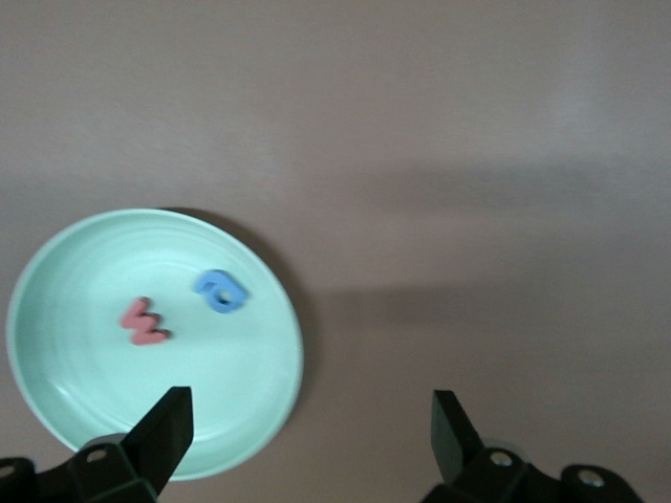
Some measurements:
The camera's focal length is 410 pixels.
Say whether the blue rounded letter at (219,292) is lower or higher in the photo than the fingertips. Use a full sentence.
The blue rounded letter at (219,292) is higher in the photo.
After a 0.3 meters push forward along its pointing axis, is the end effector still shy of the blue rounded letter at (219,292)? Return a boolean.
false
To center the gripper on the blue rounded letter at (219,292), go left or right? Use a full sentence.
The lateral correction needed for the blue rounded letter at (219,292) is to the left.
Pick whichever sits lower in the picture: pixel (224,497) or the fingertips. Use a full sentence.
Pixel (224,497) is lower in the picture.
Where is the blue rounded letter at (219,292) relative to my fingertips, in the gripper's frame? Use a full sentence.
In the gripper frame, the offset from the fingertips to the blue rounded letter at (219,292) is 0.074 meters left, 0.025 meters up and 0.125 meters forward.
